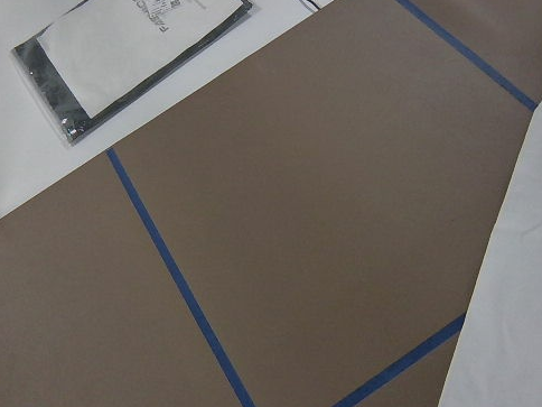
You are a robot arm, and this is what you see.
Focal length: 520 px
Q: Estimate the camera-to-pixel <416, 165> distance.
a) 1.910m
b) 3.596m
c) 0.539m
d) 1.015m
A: c) 0.539m
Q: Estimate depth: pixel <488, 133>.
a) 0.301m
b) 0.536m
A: b) 0.536m
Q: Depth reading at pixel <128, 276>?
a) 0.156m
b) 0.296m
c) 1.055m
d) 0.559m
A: d) 0.559m
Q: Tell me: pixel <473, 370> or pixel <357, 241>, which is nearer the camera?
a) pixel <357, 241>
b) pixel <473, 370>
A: b) pixel <473, 370>
